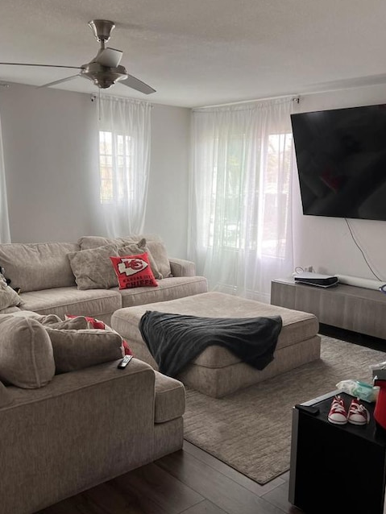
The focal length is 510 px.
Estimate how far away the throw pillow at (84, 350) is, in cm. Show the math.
Edge pixels: (52, 350), (122, 341)
Actual size parallel to the image plane ≈ 35.2 cm
Size in pixels = √((122 - 52)² + (350 - 341)²) = 71 px
Depth = focal length · actual size / size in pixels = 510 · 35.2 / 71 = 252.8 cm
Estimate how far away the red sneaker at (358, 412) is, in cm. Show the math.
Edge pixels: (357, 399), (357, 426)
Actual size parallel to the image plane ≈ 11.8 cm
Size in pixels = 426 - 399 = 27 px
Depth = focal length · actual size / size in pixels = 510 · 11.8 / 27 = 222.9 cm
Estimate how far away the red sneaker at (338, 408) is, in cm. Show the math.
Edge pixels: (338, 394), (338, 425)
Actual size parallel to the image plane ≈ 13.7 cm
Size in pixels = 425 - 394 = 31 px
Depth = focal length · actual size / size in pixels = 510 · 13.7 / 31 = 225.4 cm
